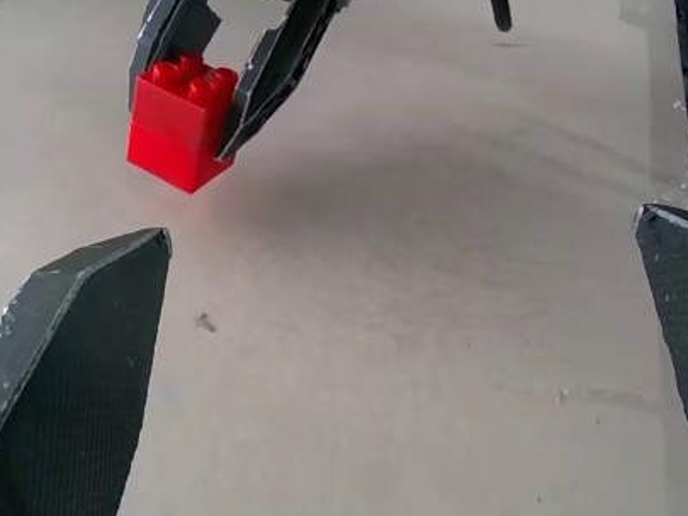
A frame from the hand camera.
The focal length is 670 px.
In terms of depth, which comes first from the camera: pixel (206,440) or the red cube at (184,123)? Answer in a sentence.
Of pixel (206,440) and the red cube at (184,123), the one in front from the camera's view is pixel (206,440).
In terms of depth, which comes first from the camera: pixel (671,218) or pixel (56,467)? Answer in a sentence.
Of pixel (671,218) and pixel (56,467), the one in front from the camera's view is pixel (56,467).
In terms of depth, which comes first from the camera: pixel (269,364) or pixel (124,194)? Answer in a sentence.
Of pixel (269,364) and pixel (124,194), the one in front from the camera's view is pixel (269,364).
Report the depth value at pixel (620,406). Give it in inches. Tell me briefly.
Measured from the camera, pixel (620,406) is 8.9 in away.
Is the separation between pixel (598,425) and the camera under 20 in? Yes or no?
yes
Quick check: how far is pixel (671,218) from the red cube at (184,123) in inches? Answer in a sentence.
The estimated distance from the red cube at (184,123) to pixel (671,218) is 7.6 in.
